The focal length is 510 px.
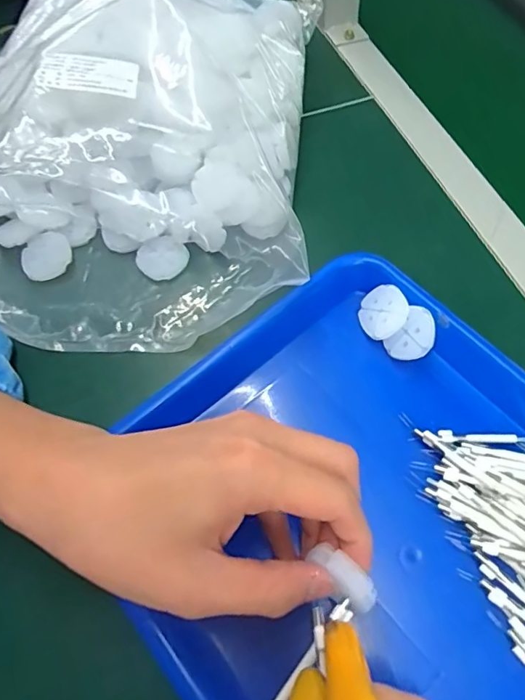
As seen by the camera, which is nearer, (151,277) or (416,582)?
(416,582)

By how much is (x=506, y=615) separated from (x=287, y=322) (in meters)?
0.205

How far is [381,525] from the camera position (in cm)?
29.6

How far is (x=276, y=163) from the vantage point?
1.291 ft

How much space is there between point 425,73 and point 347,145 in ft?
0.978

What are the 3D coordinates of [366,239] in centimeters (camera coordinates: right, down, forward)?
(8.9, -9.4, 41.5)

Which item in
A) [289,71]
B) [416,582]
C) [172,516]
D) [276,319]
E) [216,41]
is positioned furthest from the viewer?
[289,71]

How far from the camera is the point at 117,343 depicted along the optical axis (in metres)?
0.367

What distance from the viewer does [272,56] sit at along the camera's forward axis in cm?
40.7

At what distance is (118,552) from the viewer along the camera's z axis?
22.4cm

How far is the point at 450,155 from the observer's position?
0.484 meters

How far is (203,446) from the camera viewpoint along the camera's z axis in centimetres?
22.4

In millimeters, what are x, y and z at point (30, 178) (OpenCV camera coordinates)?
(-168, -129, 390)

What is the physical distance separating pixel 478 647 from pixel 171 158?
0.381m

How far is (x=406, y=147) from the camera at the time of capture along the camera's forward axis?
1.337 ft

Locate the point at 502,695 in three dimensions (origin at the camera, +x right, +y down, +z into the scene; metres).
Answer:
(0.120, 0.169, 0.259)

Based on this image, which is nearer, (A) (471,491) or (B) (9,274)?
(A) (471,491)

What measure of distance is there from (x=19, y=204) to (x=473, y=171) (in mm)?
403

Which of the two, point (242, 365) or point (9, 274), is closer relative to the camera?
point (242, 365)

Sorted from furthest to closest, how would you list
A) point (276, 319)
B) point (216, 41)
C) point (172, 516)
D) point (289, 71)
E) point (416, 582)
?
point (289, 71), point (216, 41), point (276, 319), point (416, 582), point (172, 516)

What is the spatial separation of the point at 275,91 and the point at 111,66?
12.8 cm

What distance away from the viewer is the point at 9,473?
24.3 centimetres

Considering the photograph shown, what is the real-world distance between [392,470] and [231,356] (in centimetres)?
12.0
